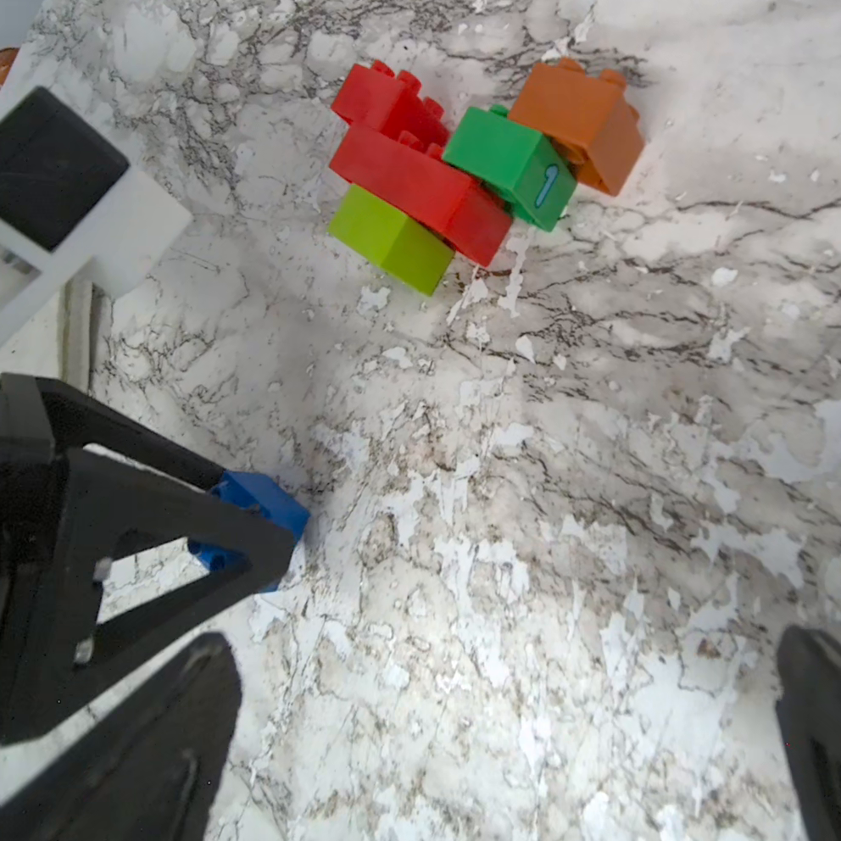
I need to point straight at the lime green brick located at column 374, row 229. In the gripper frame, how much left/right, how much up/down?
43 millimeters to the left, 33 millimeters up
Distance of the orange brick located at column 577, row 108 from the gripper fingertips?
139 millimeters
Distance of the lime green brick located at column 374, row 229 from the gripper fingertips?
140 millimeters
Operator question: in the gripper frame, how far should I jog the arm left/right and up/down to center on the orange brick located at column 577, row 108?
23 millimeters to the right, 70 millimeters up
